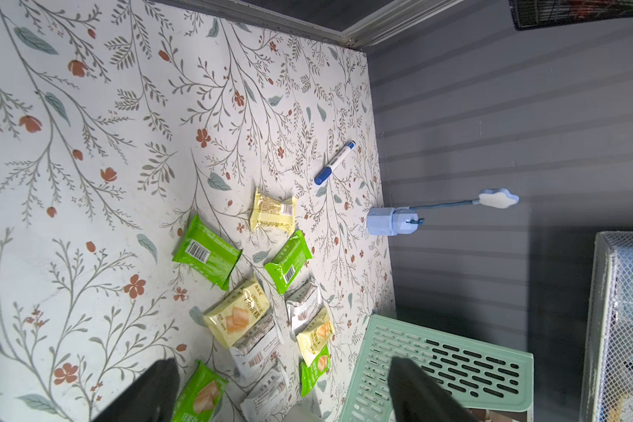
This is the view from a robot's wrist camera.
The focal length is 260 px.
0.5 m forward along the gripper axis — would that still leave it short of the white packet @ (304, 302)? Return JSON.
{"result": false}
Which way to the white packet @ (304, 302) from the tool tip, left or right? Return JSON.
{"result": "right"}
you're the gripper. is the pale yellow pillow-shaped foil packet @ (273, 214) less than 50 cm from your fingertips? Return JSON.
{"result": true}
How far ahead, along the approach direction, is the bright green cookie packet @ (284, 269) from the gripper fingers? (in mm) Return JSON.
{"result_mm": 241}
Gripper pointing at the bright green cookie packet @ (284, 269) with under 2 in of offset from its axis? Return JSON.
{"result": false}
